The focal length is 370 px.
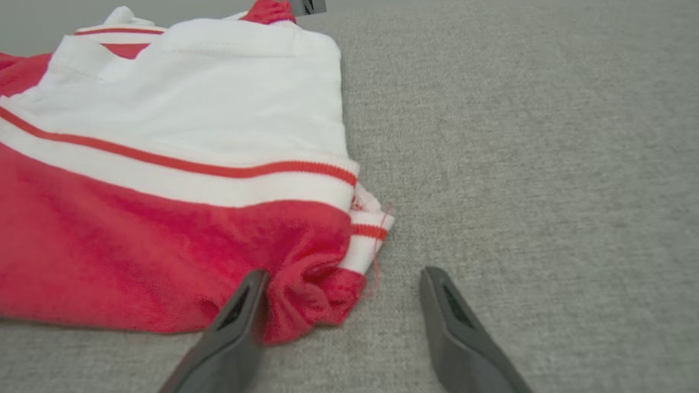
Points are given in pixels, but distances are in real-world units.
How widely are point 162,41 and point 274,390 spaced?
6.59 inches

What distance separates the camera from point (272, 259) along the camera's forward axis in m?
0.10

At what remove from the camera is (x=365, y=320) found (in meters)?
0.09

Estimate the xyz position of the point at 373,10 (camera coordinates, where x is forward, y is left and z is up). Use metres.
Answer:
(0.263, -0.015, 0.122)

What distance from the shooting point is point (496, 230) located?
107 mm

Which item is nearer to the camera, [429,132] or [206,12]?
[429,132]

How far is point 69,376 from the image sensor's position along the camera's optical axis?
90mm

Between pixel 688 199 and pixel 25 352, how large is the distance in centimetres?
19.5

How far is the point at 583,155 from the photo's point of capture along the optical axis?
12.5cm

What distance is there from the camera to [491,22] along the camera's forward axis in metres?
0.22

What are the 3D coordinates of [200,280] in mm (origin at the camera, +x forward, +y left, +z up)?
(99, 41, -23)

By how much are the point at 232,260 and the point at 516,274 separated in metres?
0.08

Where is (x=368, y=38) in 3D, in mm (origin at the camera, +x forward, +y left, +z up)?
(220, -10, 87)

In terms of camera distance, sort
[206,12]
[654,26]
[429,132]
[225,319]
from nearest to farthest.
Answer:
[225,319] → [429,132] → [654,26] → [206,12]

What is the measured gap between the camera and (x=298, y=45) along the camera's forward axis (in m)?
0.19

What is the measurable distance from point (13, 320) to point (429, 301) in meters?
0.12

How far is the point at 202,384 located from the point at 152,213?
0.213 feet

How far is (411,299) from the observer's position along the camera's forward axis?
0.09 meters

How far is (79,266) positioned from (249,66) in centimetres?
11.1

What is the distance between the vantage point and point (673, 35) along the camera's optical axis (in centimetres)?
18.1

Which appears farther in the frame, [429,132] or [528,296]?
[429,132]

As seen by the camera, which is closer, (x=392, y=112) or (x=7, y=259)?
(x=7, y=259)

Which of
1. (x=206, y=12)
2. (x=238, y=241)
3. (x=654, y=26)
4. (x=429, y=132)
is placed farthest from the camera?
(x=206, y=12)
